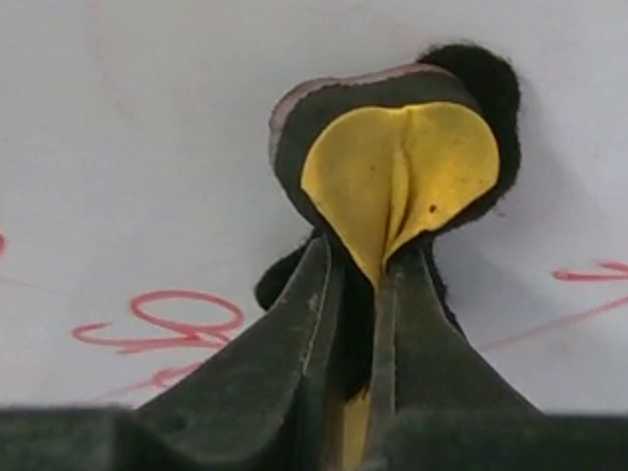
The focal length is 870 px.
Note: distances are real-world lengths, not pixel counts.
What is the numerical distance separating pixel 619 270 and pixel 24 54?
113 mm

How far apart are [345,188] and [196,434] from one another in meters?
0.061

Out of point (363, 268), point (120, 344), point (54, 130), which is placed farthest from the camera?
point (120, 344)

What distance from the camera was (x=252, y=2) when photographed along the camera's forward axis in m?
0.137

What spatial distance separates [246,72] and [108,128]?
0.029 metres

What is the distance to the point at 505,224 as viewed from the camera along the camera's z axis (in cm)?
15.7

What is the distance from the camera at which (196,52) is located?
14.5 cm

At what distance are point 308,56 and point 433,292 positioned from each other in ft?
0.159

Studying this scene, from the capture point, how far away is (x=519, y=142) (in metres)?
0.141

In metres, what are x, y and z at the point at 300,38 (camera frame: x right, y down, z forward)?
(-0.002, -0.032, 0.140)

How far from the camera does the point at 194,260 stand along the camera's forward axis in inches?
6.91

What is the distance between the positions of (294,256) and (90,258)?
0.042 m

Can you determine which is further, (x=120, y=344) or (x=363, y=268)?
(x=120, y=344)

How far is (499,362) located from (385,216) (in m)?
0.063

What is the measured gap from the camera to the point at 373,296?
12.1cm

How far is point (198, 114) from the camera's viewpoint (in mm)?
153

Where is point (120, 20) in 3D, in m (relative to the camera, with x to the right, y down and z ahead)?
(-0.031, -0.035, 0.143)

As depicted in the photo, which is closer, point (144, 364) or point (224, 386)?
point (224, 386)

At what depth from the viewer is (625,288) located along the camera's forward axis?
162mm

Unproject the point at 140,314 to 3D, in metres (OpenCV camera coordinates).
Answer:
(-0.036, 0.016, 0.187)

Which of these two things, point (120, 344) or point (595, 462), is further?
point (120, 344)

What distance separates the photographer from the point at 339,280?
0.123 meters

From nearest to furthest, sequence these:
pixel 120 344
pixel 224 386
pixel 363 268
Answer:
pixel 224 386, pixel 363 268, pixel 120 344
